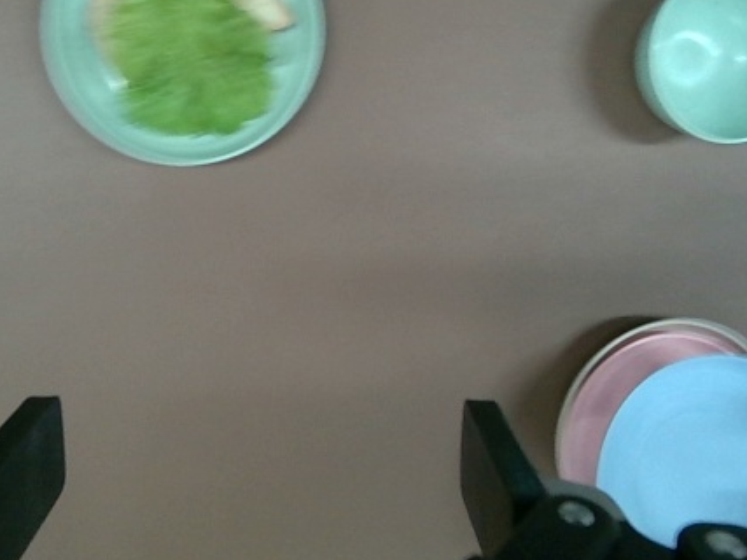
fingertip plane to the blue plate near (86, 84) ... 34.5 cm.
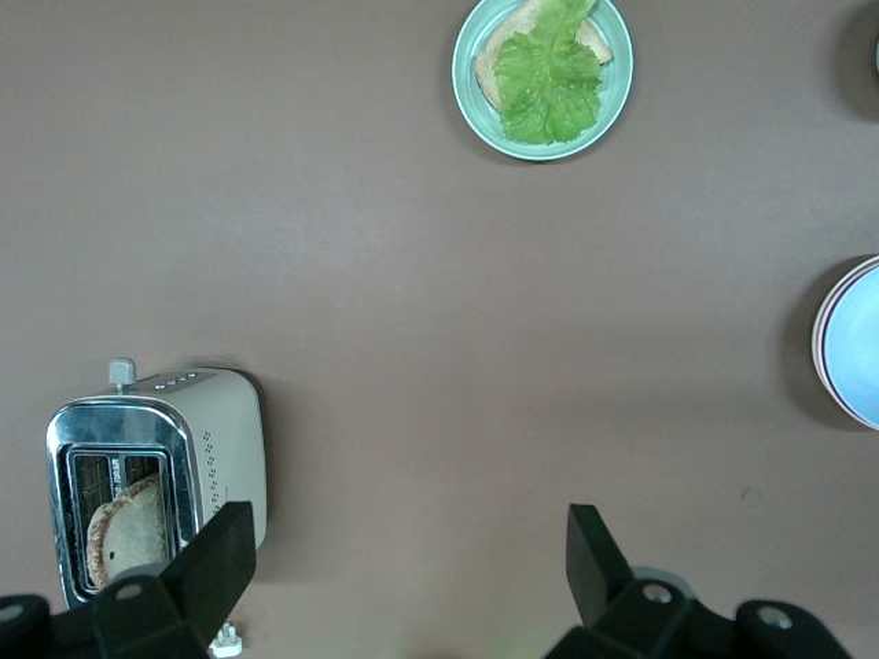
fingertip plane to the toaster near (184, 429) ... 34.5 cm.
